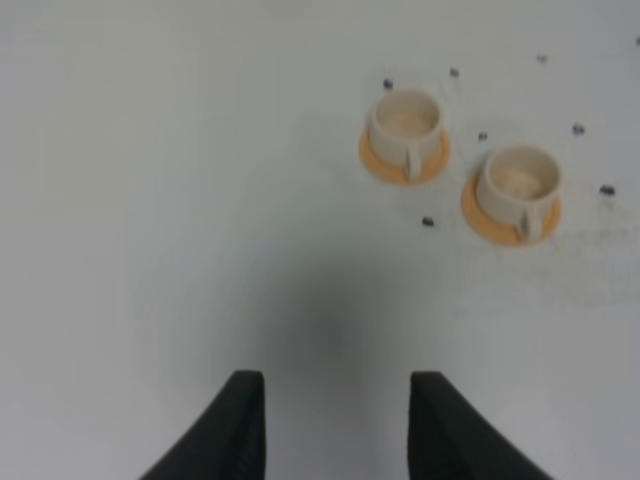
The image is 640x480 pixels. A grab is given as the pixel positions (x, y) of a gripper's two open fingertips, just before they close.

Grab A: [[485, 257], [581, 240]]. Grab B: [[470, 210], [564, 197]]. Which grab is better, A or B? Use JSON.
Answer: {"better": "B", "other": "misses"}

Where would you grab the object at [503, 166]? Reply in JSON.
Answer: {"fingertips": [[467, 164], [560, 224]]}

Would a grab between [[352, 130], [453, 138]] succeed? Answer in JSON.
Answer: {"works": true}

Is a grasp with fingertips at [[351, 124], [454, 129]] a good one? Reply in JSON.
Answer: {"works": true}

